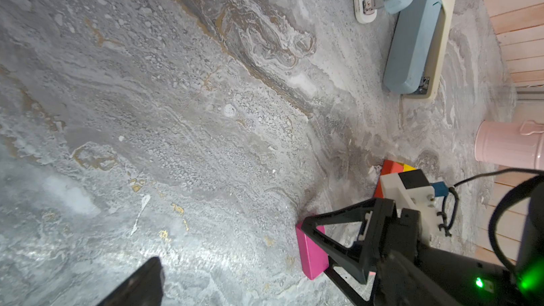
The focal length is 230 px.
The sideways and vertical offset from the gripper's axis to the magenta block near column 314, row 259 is 4.2cm to the right and 12.6cm down.
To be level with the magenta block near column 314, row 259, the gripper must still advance 9.4cm.
